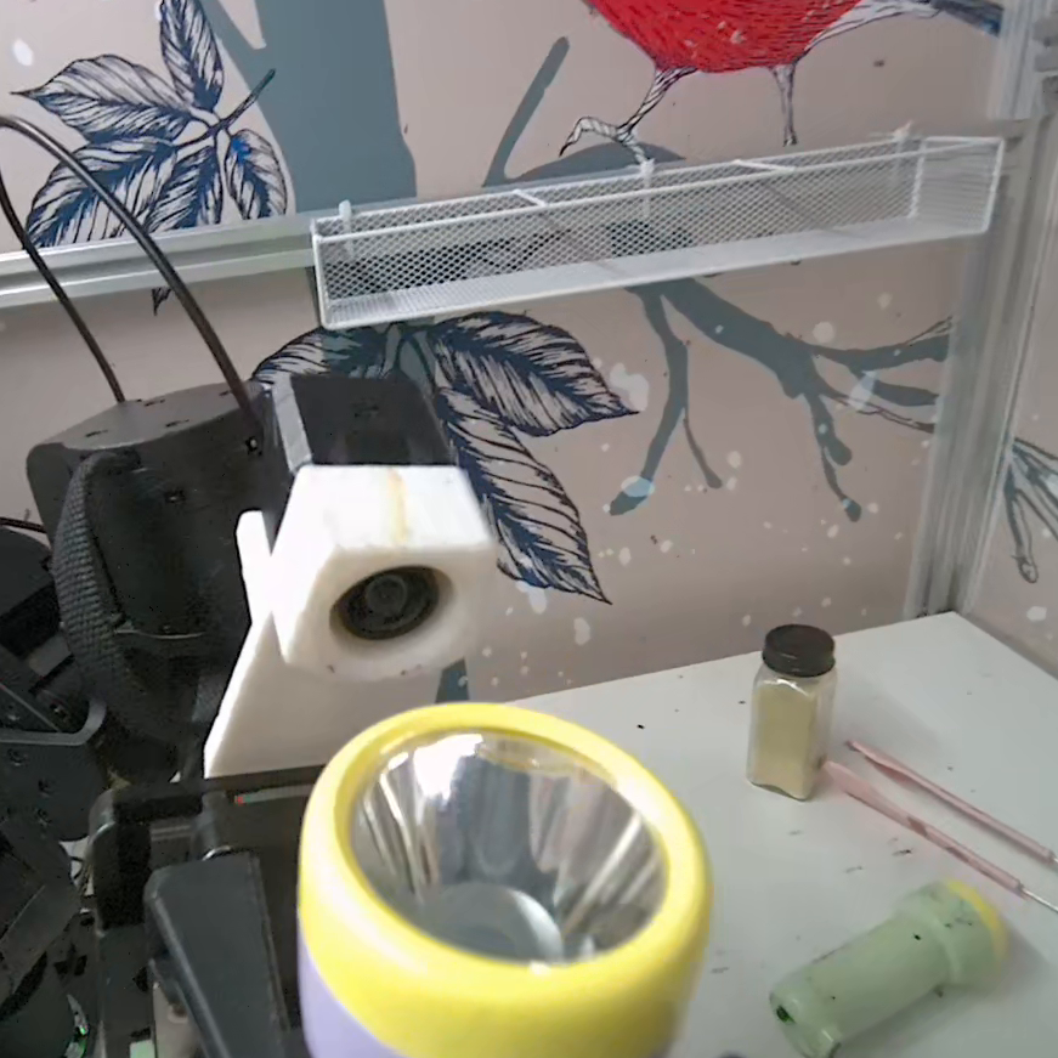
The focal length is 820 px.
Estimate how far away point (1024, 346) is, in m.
0.657
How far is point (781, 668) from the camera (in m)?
0.529
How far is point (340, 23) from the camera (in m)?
0.534
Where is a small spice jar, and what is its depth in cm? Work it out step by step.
Position in the image: (795, 684)
Edges: (780, 791), (802, 625)
Span in pixels = √((802 - 780)² + (791 - 625)²) = 167 px
True span ≈ 10.9 cm
Depth = focal length × true span / span in pixels = 820 × 10.9 / 167 = 53.5 cm
